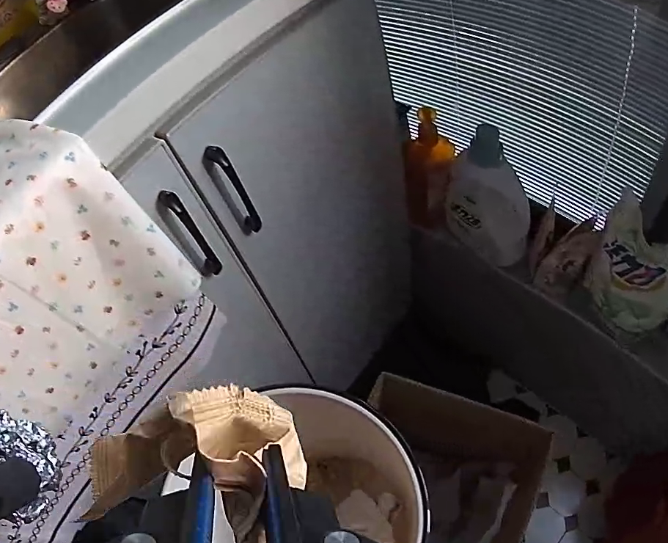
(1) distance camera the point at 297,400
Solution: 38.8 cm
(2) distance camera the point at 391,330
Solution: 103.7 cm
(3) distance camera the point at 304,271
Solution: 61.9 cm
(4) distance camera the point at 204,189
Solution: 40.9 cm
